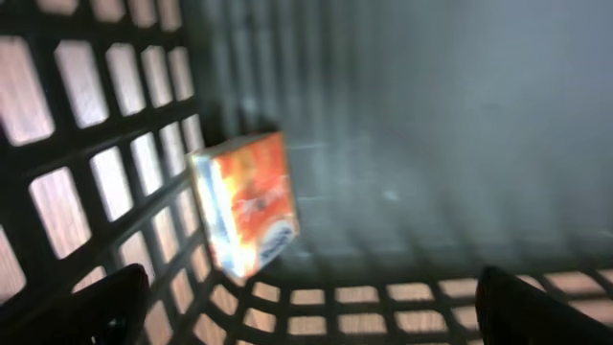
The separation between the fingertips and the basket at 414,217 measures 14.2 cm.
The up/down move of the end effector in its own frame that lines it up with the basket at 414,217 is 5.0 cm down.
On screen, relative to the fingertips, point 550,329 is lower.
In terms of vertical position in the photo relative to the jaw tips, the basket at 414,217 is further up.
